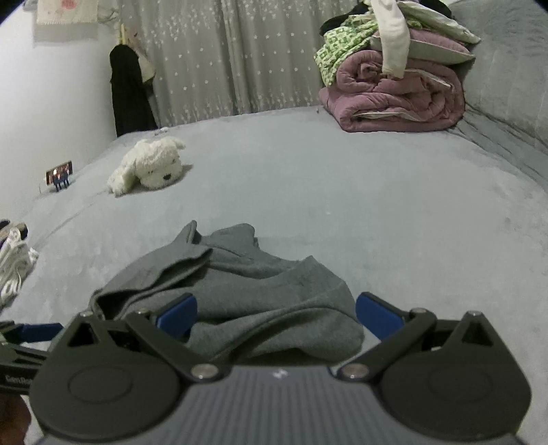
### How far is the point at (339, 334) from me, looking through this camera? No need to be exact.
The point at (339, 334) appears at a camera distance of 0.20 meters.

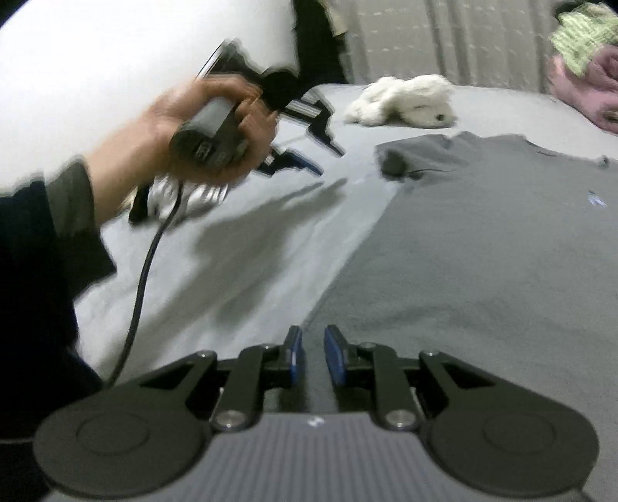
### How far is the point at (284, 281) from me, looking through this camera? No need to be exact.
The point at (284, 281) appears at a camera distance of 0.23 meters.

